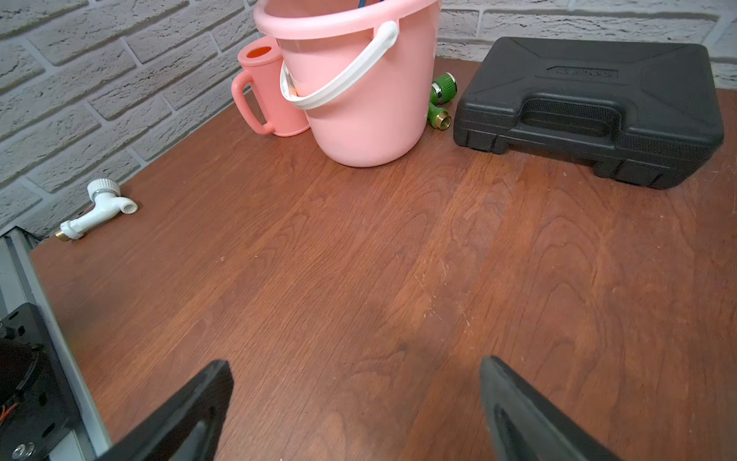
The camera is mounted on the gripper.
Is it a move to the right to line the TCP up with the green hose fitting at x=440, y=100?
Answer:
Yep
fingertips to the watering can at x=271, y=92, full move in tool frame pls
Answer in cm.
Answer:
Left: 14.3 cm, up: 8.4 cm and forward: 39.7 cm
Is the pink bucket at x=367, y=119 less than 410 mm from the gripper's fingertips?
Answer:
Yep
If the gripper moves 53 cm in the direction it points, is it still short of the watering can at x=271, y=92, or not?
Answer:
Nope
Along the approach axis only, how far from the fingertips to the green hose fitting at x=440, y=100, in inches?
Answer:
15.7 in
